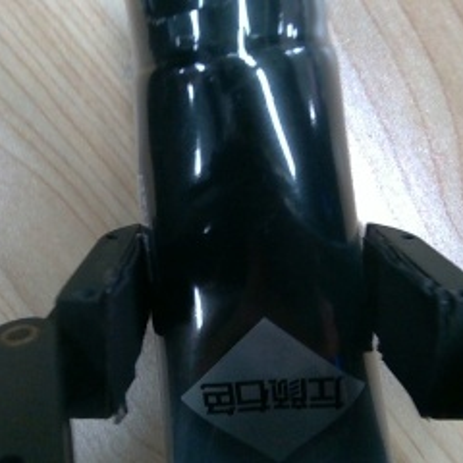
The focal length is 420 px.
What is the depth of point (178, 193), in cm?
7.4
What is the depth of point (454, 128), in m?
0.105
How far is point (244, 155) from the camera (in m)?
0.071
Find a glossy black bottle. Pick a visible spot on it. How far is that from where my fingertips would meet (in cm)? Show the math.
Where the fingertips would meet: at (252, 255), depth ≈ 11.2 cm
Glossy black bottle: at (249, 207), depth ≈ 7.2 cm
Forward = object depth - fingertip depth = 7.2 - 11.2 = -4.0 cm
Right of the fingertips ≈ -0.4 cm
Down from the fingertips ≈ -1.1 cm
Total distance = sqrt(forward^2 + right^2 + down^2) = sqrt((-4.0)^2 + (-0.4)^2 + (-1.1)^2) = 4.2 cm
